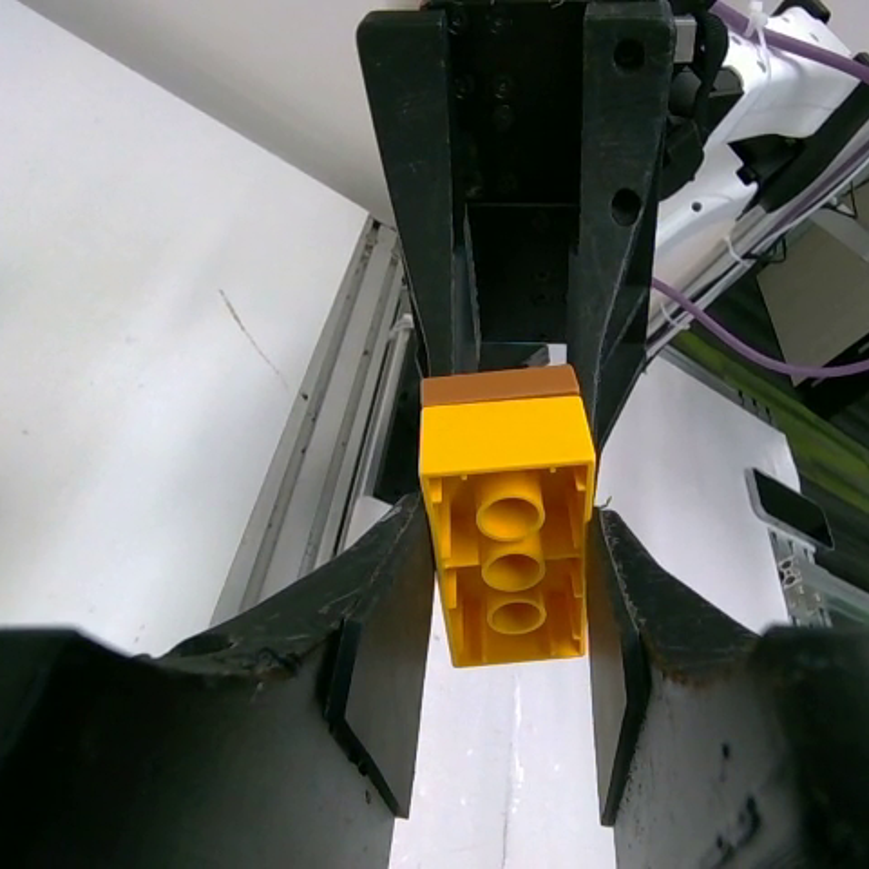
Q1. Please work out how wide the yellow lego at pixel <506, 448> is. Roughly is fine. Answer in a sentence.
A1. The real-world width of the yellow lego at pixel <506, 448> is close to 3 centimeters.

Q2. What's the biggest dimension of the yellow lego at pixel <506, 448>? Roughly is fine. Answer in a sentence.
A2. Lengthwise, the yellow lego at pixel <506, 448> comes in at around 7 centimeters.

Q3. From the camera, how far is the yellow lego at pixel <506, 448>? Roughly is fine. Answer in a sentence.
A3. In camera coordinates, the yellow lego at pixel <506, 448> has a depth of 13 centimeters.

